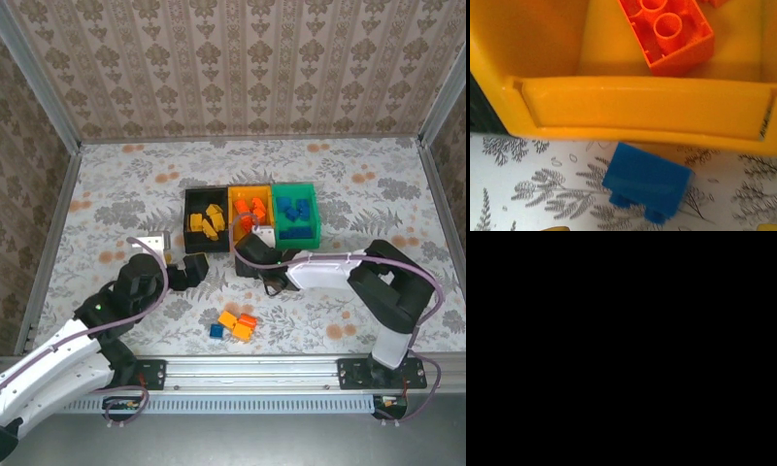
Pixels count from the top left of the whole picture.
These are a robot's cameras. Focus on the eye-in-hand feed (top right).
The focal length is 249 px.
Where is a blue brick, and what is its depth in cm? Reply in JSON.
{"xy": [647, 188], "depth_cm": 9.4}
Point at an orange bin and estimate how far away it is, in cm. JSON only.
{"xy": [647, 107], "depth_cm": 8.9}
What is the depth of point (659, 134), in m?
0.09
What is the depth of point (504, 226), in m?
0.14
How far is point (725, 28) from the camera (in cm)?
12.9
